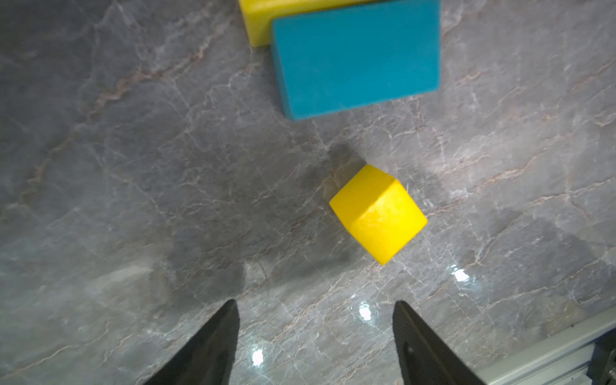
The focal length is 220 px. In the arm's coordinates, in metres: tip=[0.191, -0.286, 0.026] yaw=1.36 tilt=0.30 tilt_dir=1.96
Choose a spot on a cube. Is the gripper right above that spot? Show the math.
Cube: at (377, 211)
Spot straight below the gripper: (305, 285)
Error right in the picture ~ 0.022 m
Error up in the picture ~ 0.046 m
Picture right, in the arm's axes = (cos(yaw), sin(yaw)) = (cos(1.36), sin(1.36)) = (0.209, 0.978)
Picture up, in the arm's axes = (-sin(yaw), cos(yaw)) = (-0.978, 0.209)
Move = error right * picture right + error up * picture up = 0.022 * (0.209, 0.978) + 0.046 * (-0.978, 0.209) = (-0.040, 0.031) m
Goal = tip + move = (0.191, -0.286) + (-0.040, 0.031) = (0.151, -0.255) m
Length of the move = sqrt((-0.040)**2 + 0.031**2) = 0.051 m
Lined up (within 0.02 m)? 0.051 >= 0.02, so no
